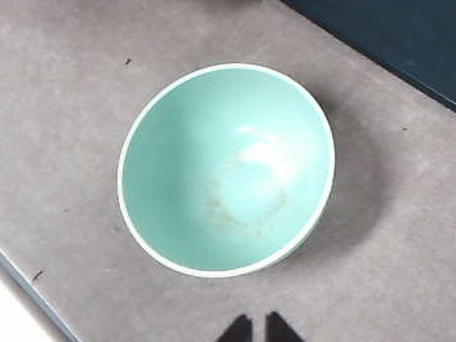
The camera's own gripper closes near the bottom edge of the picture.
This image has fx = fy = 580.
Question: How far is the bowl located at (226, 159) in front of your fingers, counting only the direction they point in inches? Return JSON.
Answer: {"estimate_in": 10}

